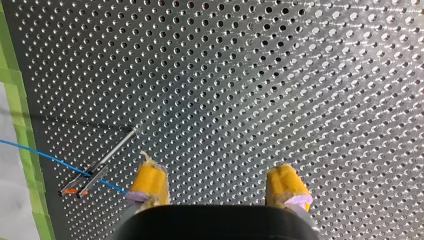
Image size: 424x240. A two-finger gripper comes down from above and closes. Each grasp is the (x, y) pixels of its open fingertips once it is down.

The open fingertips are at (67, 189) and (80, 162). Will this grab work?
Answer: Yes

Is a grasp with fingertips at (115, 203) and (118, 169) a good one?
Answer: No

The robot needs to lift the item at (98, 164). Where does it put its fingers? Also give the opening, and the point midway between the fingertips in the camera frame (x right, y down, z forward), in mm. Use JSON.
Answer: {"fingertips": [[63, 169], [107, 189]], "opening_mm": 61, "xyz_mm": [-163, 65, 385]}

